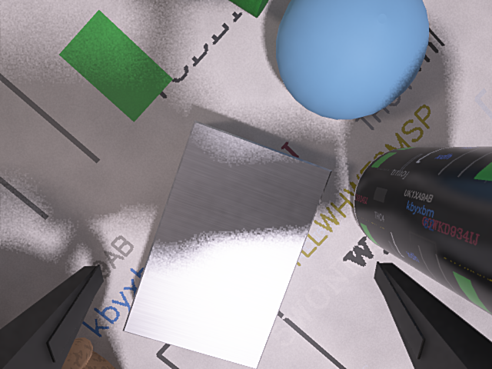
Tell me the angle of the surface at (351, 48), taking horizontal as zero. ~23°.
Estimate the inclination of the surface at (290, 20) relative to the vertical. ~24°.
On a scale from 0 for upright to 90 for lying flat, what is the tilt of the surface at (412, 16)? ~67°.
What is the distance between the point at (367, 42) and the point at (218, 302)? ~11.6 cm.
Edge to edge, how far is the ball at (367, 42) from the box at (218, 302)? ~2.0 cm.
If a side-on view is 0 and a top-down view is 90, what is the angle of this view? ~82°.
